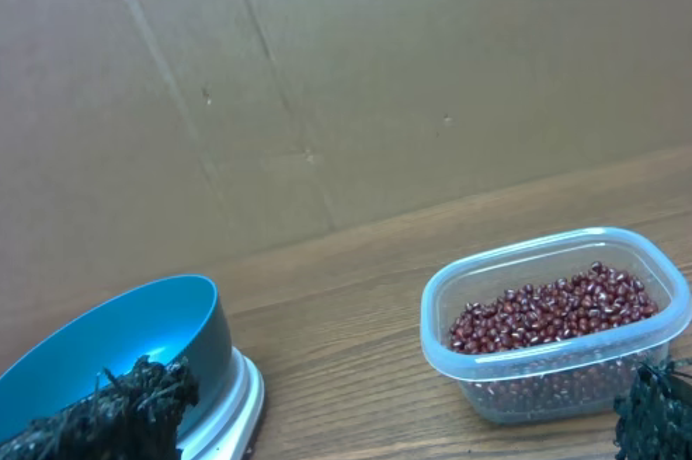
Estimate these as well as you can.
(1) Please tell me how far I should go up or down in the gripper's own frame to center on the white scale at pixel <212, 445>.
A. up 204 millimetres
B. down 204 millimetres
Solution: B. down 204 millimetres
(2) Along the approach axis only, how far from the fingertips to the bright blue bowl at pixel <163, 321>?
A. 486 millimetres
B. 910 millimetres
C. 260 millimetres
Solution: C. 260 millimetres
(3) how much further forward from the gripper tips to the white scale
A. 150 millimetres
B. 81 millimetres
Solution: A. 150 millimetres
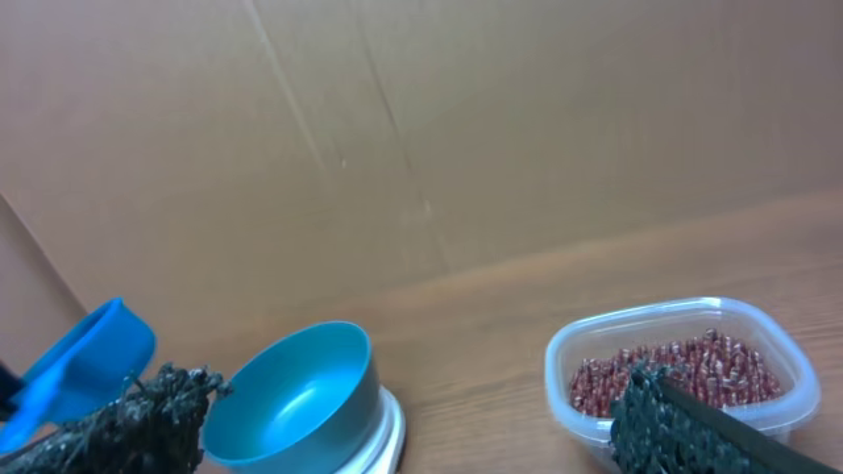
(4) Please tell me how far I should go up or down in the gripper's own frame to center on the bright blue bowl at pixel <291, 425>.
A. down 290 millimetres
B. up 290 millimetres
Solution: A. down 290 millimetres
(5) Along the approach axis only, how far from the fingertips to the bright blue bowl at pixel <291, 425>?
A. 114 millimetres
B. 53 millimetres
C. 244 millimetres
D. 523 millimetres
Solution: C. 244 millimetres
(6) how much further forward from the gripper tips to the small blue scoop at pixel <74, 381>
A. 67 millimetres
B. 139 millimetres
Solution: B. 139 millimetres
